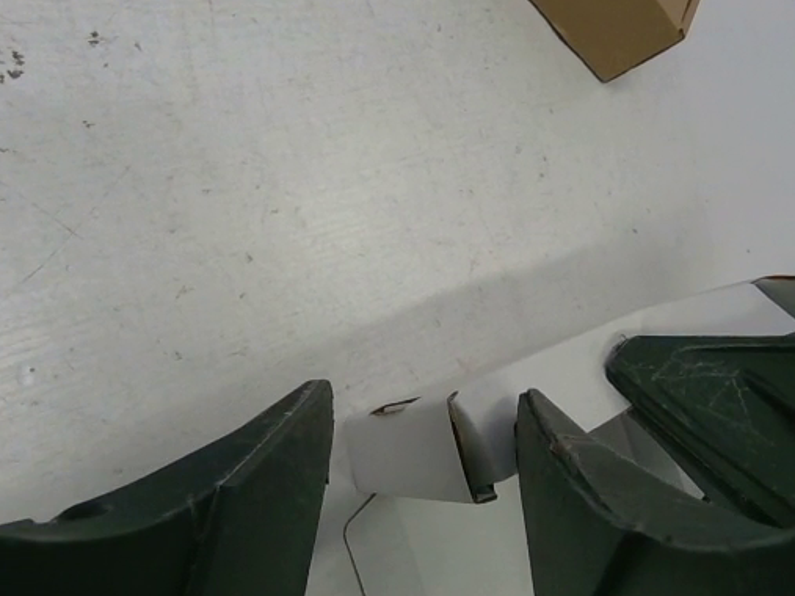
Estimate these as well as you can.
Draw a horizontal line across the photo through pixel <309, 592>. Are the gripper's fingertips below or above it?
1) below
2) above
2) above
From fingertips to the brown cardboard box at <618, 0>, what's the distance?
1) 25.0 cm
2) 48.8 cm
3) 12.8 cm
1) 25.0 cm
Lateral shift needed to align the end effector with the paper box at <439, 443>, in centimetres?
right 0.5 cm
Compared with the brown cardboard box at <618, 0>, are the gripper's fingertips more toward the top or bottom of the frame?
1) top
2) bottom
2) bottom
